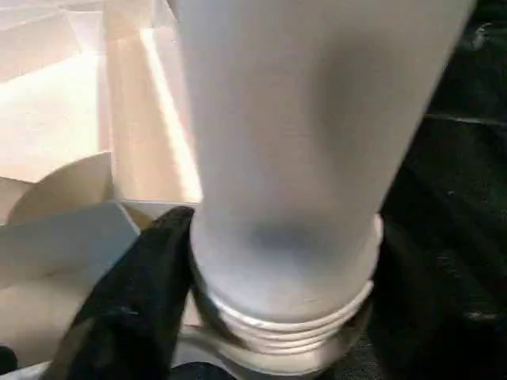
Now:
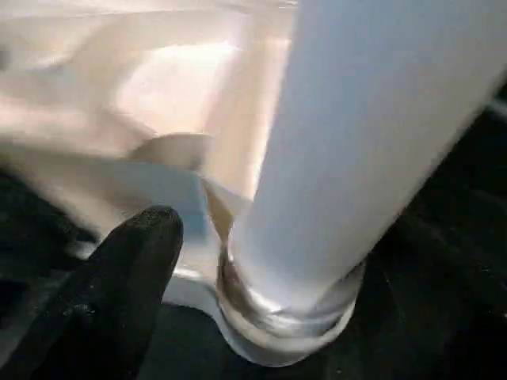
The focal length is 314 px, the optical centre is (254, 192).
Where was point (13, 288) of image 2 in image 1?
out of view
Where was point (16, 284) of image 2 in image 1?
out of view
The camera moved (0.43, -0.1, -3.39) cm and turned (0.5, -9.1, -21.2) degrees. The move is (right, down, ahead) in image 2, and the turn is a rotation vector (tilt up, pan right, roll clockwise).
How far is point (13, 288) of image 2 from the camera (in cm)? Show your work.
Same point in image 1: out of view, so can't triangulate
Estimated depth: about 13.5 cm
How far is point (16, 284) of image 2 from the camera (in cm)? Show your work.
Same point in image 1: out of view, so can't triangulate
Estimated depth: about 13.5 cm
